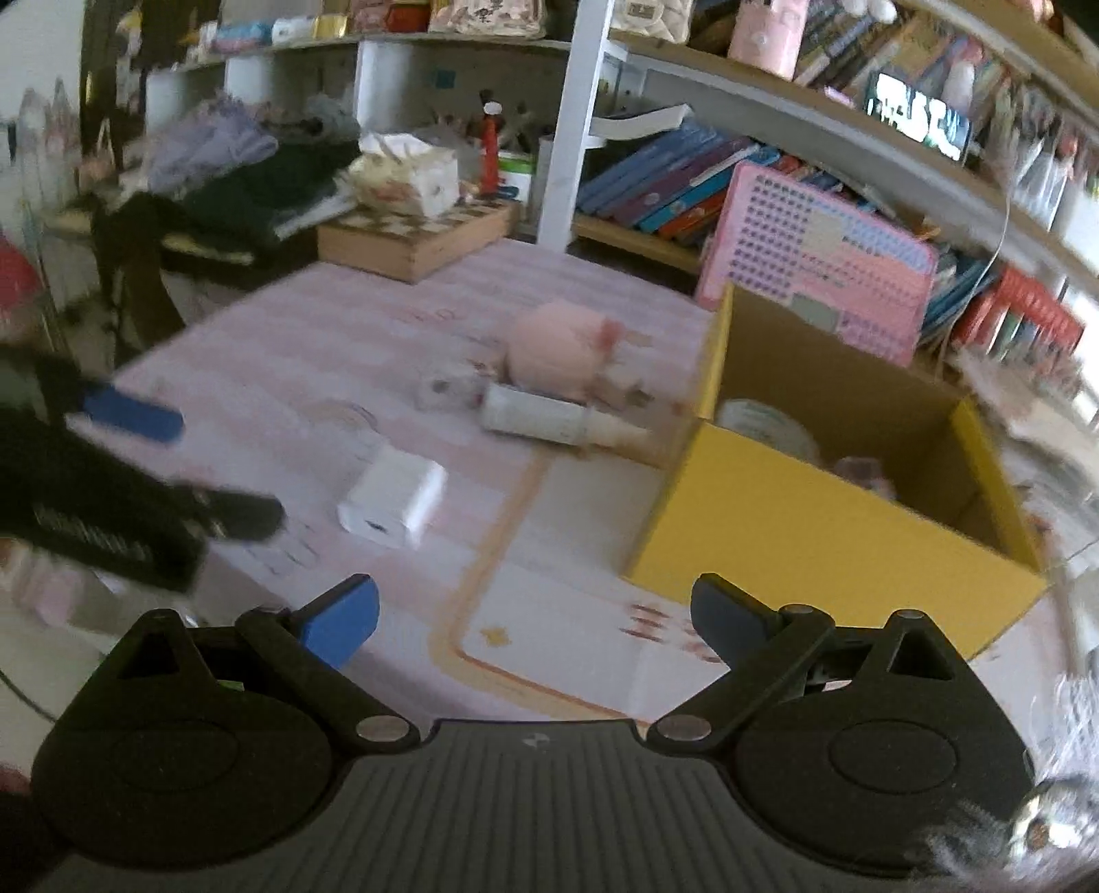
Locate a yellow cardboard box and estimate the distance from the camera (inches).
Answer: (818, 516), 8 in
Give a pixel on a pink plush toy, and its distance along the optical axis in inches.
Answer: (560, 351), 14 in
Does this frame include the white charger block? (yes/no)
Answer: yes
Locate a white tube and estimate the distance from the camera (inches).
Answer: (550, 416), 14 in
